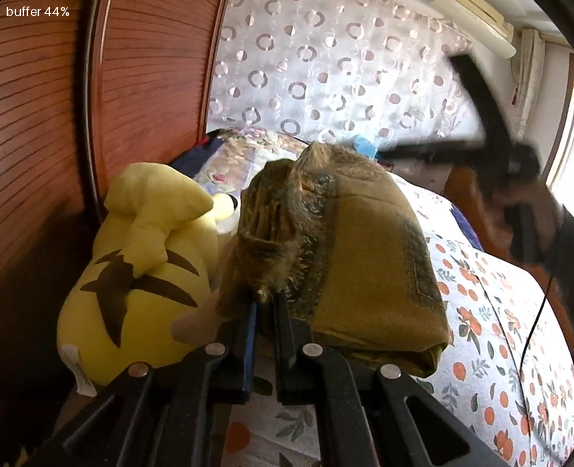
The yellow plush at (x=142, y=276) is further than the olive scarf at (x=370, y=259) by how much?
84 mm
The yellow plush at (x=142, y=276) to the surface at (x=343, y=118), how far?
1871 mm
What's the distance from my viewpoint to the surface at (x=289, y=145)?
1208 mm
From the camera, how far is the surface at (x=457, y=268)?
289 mm
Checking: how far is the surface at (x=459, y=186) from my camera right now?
1768 mm
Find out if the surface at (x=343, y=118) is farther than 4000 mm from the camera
no
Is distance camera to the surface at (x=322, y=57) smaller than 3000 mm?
yes
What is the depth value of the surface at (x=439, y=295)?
148 mm
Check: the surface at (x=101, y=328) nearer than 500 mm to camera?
yes
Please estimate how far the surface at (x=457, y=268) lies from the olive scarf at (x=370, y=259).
225 mm
